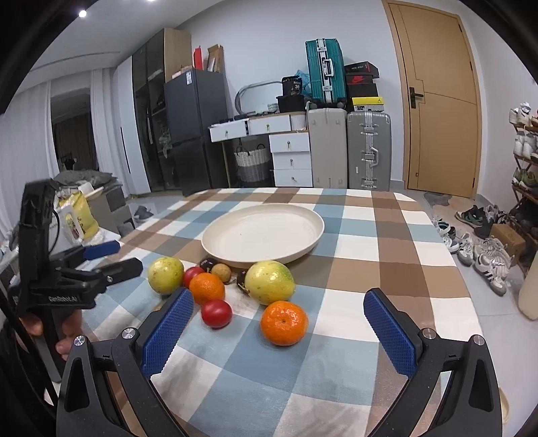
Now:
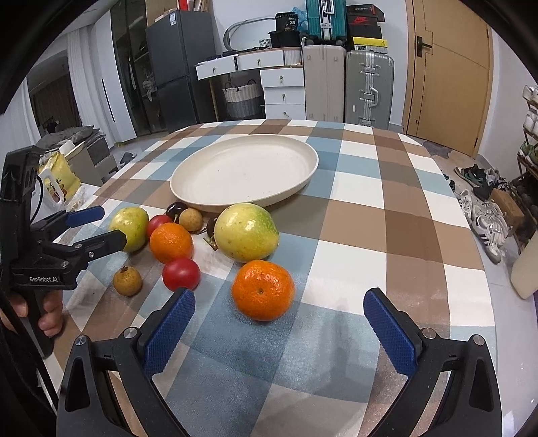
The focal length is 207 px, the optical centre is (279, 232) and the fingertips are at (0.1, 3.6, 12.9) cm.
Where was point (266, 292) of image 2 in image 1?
[288, 321]
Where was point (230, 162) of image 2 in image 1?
[251, 227]
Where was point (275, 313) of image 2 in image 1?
[294, 338]
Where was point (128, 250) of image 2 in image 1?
[163, 292]
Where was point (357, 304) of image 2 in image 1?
[359, 333]
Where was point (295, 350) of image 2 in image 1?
[310, 368]
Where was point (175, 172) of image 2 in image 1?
[204, 233]
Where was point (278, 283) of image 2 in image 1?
[296, 315]
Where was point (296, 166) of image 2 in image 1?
[306, 232]
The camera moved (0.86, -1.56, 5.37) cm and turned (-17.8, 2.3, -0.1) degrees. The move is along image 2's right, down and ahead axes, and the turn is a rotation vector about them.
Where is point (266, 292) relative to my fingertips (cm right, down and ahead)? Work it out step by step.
Match in image 1: (288, 321)
Lens distortion: too large to triangulate
Depth: about 12.5 cm
Right of the camera = (x - centre x) * depth / focal length = (266 - 279) * 12.5 / 207 = -0.8 cm
Down from the camera = (y - centre y) * depth / focal length = (292 - 232) * 12.5 / 207 = 3.6 cm
Offset = (right, down, depth) - fingertips = (-0.8, 3.6, 12.5) - (0.1, 3.6, 12.9) = (-0.9, 0.0, -0.4) cm
Between the fingers? yes
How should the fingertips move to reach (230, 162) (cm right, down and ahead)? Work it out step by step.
Match in image 1: (251, 227)
Lens distortion: too large to triangulate
Depth: about 30.9 cm
Right of the camera: about -7.7 cm
Down from the camera: about -11.2 cm
Offset = (right, down, depth) - fingertips = (-7.7, -11.2, 30.9) - (0.1, 3.6, 12.9) = (-7.8, -14.8, 18.0) cm
Between the fingers? no
